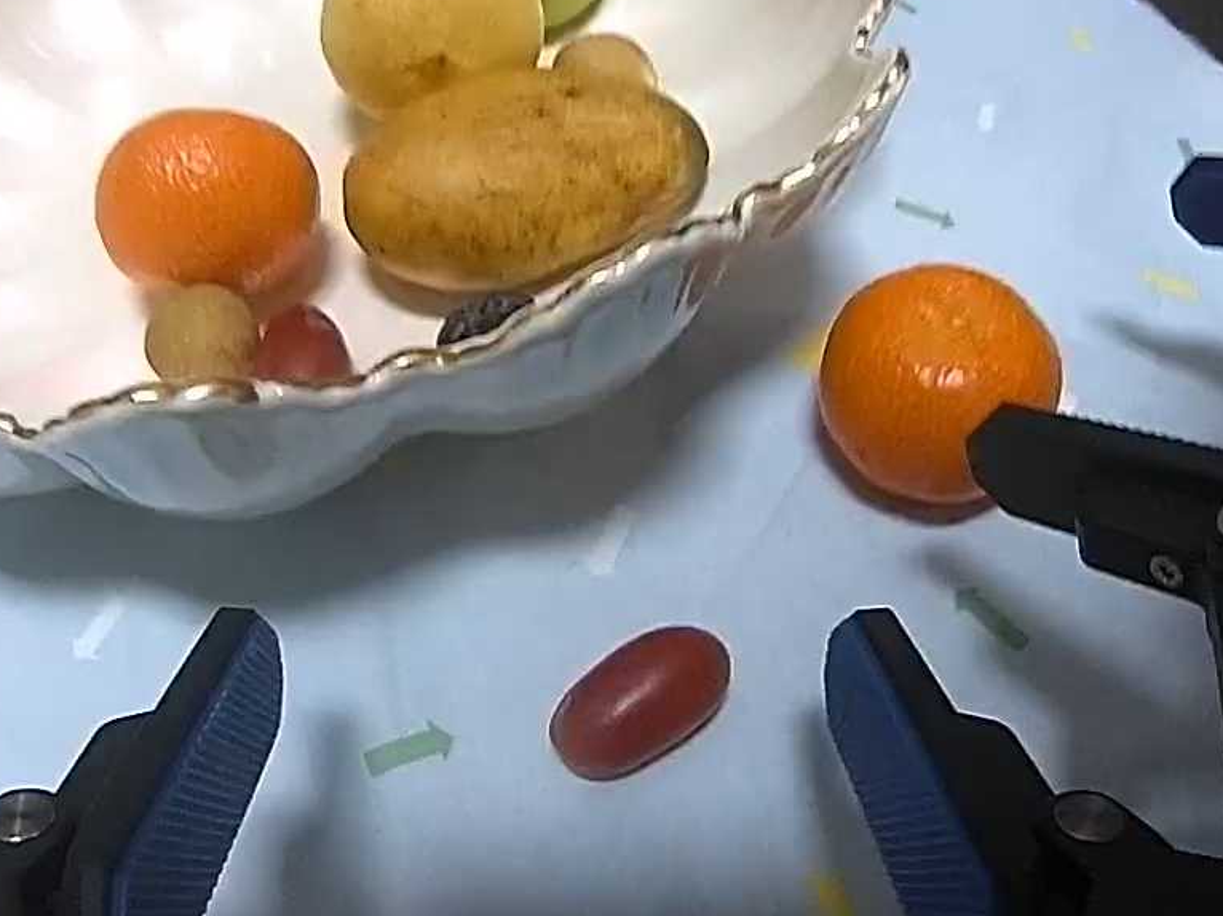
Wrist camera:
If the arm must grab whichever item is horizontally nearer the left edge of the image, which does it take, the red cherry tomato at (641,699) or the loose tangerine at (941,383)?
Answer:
The red cherry tomato
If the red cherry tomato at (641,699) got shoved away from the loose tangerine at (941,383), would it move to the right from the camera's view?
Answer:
No
